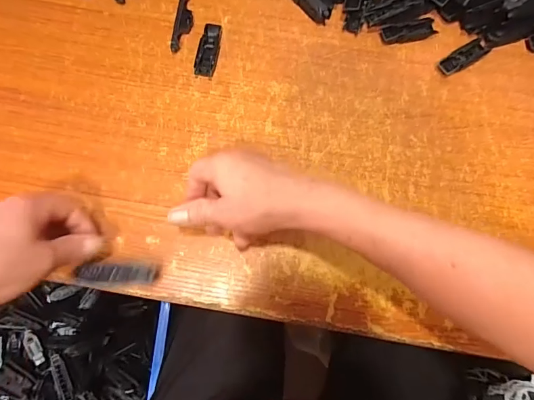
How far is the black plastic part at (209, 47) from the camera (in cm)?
45.0
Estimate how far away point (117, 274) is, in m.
0.357
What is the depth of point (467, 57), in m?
0.445
